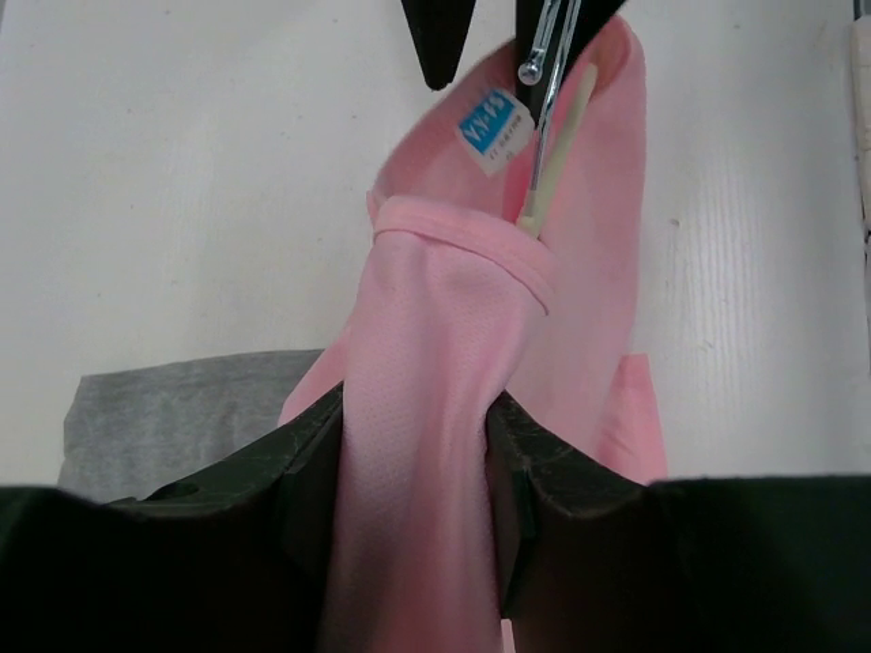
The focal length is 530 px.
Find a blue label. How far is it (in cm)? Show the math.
Position in the image: (482, 125)
Opposite edges: (468, 142), (510, 98)
Span in pixels = sqrt((510 - 468)**2 + (142 - 98)**2) = 61 px
True span ~ 2.1 cm
Depth = focal length * true span / span in pixels = 530 * 2.1 / 61 = 18.2 cm
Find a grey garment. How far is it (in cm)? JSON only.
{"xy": [143, 429], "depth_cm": 39.8}
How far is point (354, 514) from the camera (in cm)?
11.5
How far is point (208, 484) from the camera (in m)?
0.078
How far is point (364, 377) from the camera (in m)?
0.124
